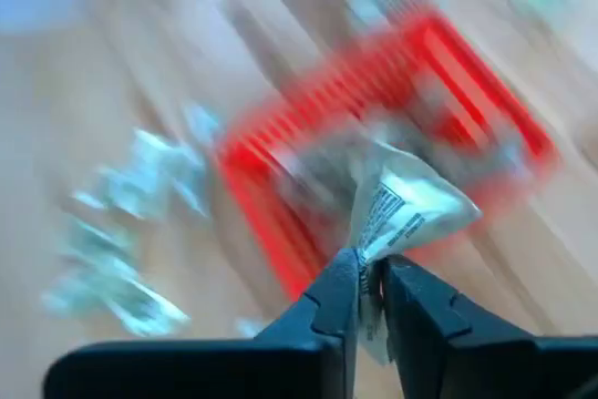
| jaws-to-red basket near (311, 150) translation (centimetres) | left 2.8, up 0.5 and forward 13.3 |
